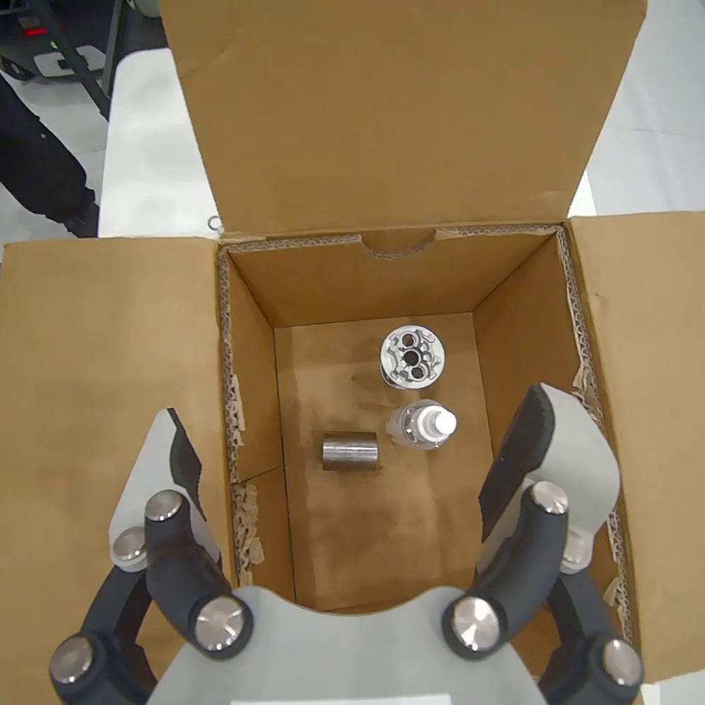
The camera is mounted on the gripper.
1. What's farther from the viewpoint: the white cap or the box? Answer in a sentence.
Of the white cap and the box, the more remote from the camera is the white cap.
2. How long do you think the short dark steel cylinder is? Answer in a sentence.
From one end to the other, the short dark steel cylinder is roughly 52 mm.
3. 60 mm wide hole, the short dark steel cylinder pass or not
yes
